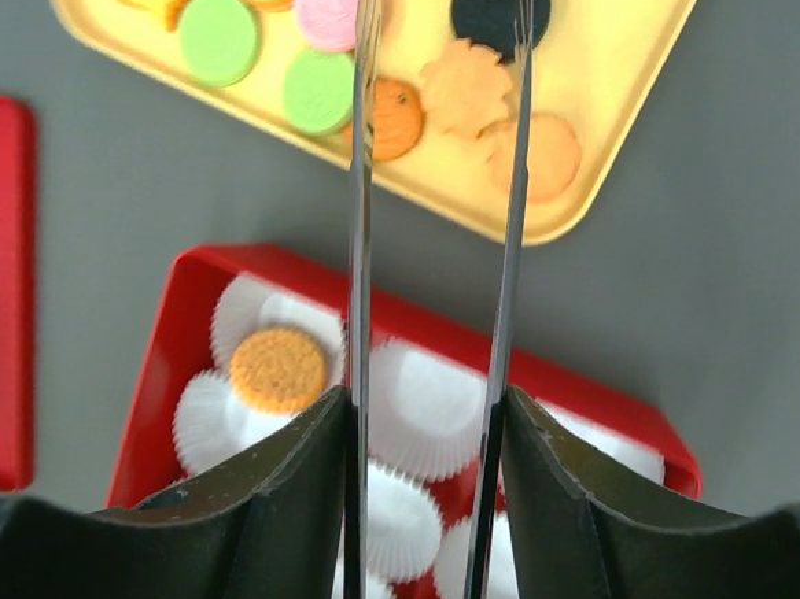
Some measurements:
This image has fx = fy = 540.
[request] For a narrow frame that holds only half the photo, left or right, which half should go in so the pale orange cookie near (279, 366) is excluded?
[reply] right
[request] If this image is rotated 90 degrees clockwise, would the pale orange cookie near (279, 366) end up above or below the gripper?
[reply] above
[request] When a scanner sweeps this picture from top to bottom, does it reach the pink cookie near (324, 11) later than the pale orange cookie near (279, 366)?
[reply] no
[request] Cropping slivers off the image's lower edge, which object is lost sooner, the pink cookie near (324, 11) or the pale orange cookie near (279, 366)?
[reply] the pale orange cookie
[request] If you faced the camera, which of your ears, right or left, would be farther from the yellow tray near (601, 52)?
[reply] right
